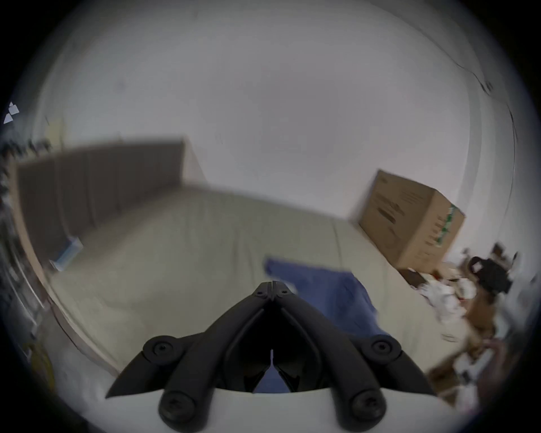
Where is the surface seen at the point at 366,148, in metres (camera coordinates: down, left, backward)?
(-0.529, -0.732, -1.012)

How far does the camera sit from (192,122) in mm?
995

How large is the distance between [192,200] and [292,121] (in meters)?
0.840

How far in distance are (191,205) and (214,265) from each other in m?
0.464

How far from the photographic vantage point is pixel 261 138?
1.043 metres

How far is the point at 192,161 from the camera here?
111.5cm

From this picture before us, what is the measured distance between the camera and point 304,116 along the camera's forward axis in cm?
96.1

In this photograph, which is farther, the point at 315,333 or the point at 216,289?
the point at 216,289

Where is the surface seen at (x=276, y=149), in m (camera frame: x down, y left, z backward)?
(-0.478, -0.040, -1.072)

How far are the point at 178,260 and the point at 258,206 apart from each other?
2.077 ft

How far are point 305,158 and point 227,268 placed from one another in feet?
3.050

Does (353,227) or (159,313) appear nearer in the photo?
(159,313)

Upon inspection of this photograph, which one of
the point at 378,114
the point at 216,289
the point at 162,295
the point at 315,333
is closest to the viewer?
the point at 315,333

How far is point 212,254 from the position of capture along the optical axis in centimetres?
50.7

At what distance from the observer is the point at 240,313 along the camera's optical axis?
0.234 ft

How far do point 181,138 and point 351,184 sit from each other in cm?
132.5

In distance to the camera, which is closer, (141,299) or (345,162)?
(141,299)

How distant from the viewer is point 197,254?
485 millimetres

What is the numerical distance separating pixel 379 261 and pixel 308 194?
696 mm

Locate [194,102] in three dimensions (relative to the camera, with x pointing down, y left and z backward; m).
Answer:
(-0.877, 0.583, -0.928)

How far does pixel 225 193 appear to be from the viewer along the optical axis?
1.075m

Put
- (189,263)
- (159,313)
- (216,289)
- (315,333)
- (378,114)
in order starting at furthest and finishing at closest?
(378,114)
(189,263)
(216,289)
(159,313)
(315,333)

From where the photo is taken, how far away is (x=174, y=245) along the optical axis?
19.05 inches
